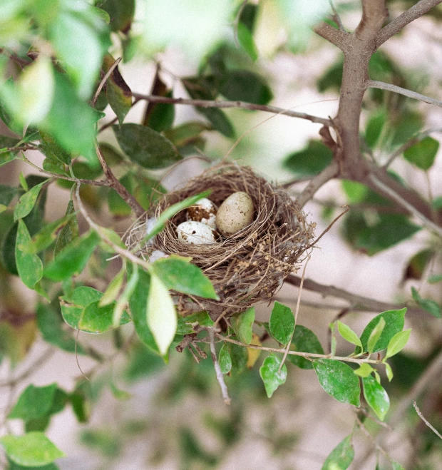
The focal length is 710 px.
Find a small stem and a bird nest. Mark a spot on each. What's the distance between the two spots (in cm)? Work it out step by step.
Small stem: at (218, 367), depth: about 40.9 cm
Bird nest: at (239, 252), depth: about 49.8 cm
Offset across the image: about 6.6 cm
Depth offset = 49.8 - 40.9 = 8.9 cm
Straight-line distance = sqrt(offset across the image^2 + depth offset^2) = sqrt(6.6^2 + 8.9^2) = 11.1 cm
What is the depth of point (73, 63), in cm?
30.4
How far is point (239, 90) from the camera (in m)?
0.641
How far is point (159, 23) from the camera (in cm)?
28.8
